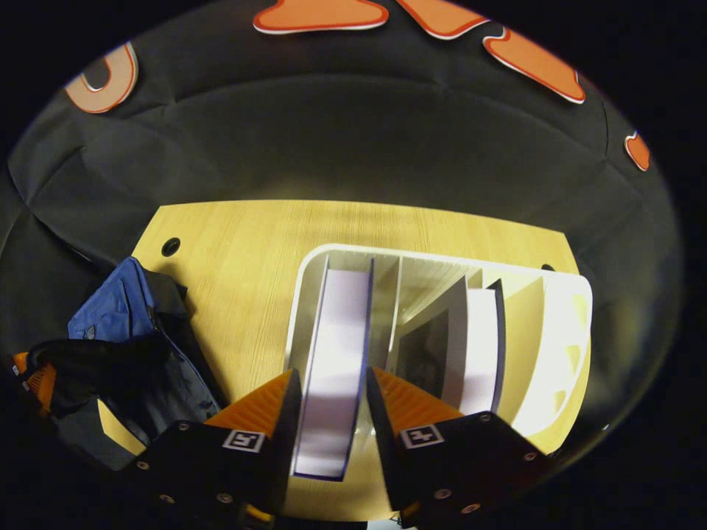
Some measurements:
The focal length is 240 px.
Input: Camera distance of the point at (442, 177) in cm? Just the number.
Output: 34.4
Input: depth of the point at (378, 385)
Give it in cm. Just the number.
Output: 12.0
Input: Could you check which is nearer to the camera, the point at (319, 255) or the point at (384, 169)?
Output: point at (319, 255)
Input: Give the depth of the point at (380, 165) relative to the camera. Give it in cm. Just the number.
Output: 33.7
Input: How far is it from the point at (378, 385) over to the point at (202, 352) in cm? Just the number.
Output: 33.6
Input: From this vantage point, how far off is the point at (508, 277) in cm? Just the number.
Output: 21.6
